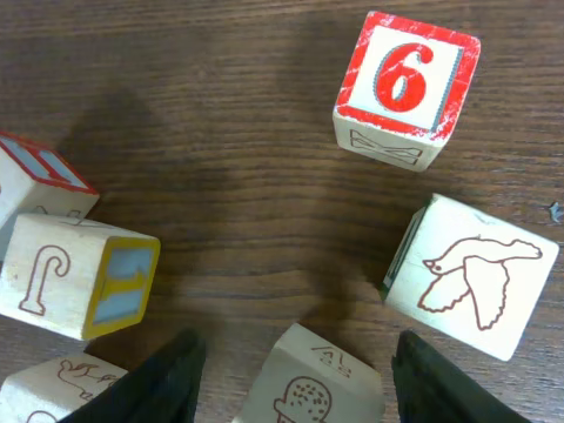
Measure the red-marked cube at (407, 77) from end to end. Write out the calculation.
True size ≈ 3.9 cm
Edge pixels: (380, 160), (426, 23)
Size in the image = √((426 - 380)² + (160 - 23)²) = 145 px
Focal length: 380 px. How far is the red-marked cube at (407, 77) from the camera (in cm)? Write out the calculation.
Depth = focal length · true size / size in the image = 380 · 3.9 / 145 = 10.2 cm
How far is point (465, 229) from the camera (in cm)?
8.9
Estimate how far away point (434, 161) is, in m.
0.122
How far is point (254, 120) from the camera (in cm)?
13.4
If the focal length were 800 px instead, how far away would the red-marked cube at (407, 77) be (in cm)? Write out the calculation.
Depth = focal length · true size / size in the image = 800 · 3.9 / 145 = 21.5 cm
